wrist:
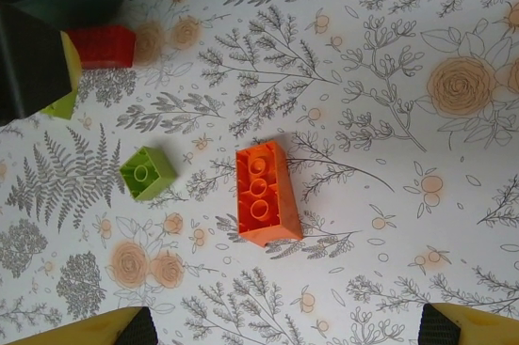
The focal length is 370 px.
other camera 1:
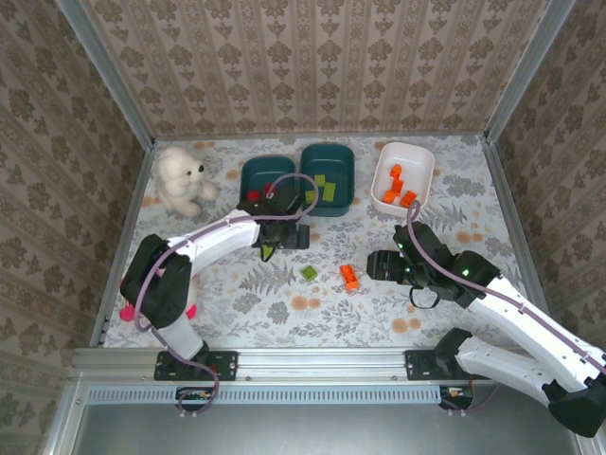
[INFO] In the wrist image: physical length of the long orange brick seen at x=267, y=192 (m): 0.068
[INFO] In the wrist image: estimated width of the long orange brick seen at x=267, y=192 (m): 0.040
